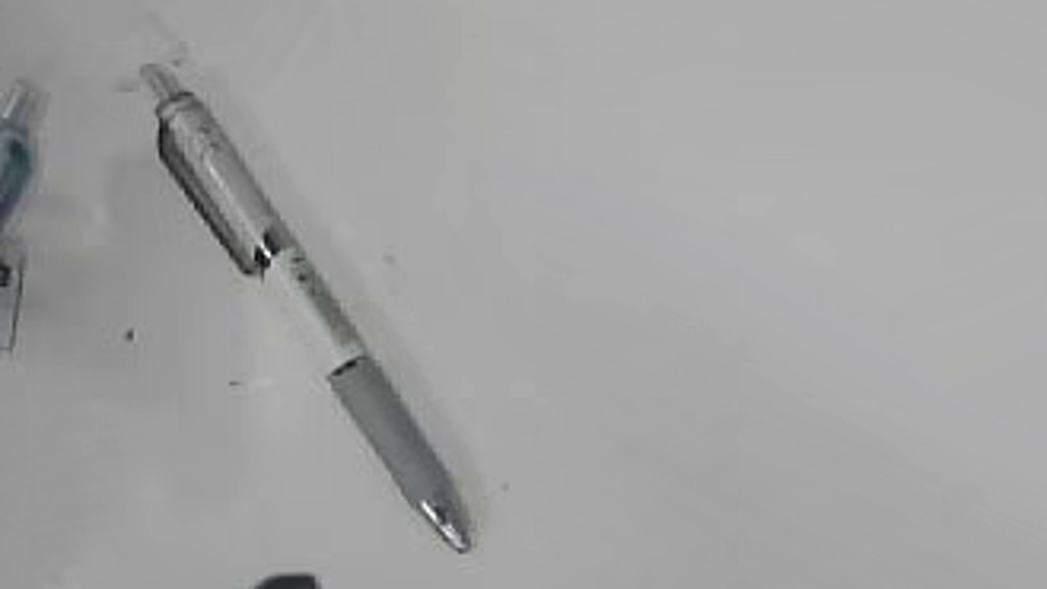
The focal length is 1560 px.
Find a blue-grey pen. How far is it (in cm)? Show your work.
Position in the image: (198, 154)
Opposite edges: (143, 77), (469, 533)
Apparent size = sqrt((469 - 143)^2 + (533 - 77)^2) = 561 px
Physical size: about 14.7 cm
Distance = focal length * physical size / apparent size = 1560 * 14.7 / 561 = 40.9 cm
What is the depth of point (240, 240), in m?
0.399
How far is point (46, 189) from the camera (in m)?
0.407
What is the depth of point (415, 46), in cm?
41.5
